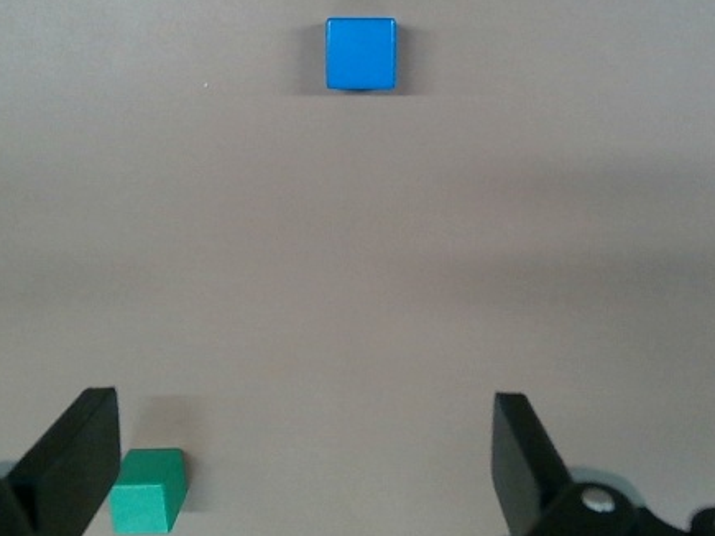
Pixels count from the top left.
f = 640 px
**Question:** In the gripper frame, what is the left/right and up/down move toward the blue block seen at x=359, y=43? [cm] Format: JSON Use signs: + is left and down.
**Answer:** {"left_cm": -1.7, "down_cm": -12.0}

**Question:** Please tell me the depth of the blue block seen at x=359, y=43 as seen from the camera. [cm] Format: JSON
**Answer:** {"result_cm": 45.4}

